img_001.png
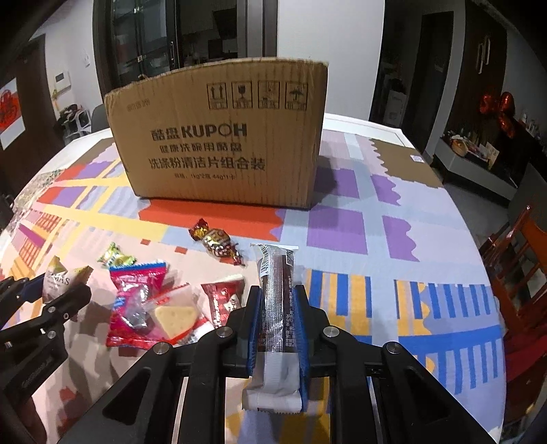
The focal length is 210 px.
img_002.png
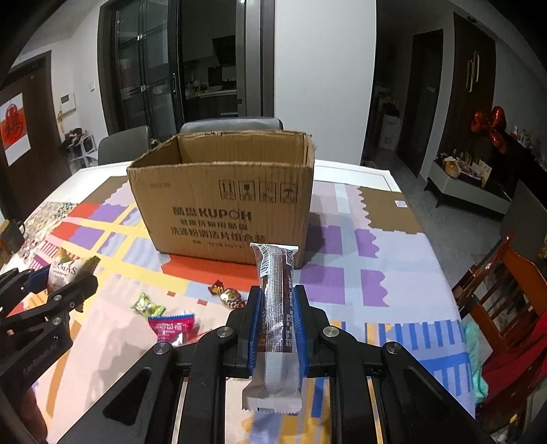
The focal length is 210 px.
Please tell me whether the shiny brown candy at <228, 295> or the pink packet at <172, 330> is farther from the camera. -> The shiny brown candy
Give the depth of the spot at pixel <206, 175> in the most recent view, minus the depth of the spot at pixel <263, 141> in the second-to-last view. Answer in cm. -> 3.4 centimetres
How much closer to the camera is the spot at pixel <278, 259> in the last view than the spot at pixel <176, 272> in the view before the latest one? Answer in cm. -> 5.4 centimetres
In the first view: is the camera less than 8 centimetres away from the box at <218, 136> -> No
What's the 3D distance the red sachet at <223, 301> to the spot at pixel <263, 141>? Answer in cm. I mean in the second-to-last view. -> Approximately 13.5 centimetres
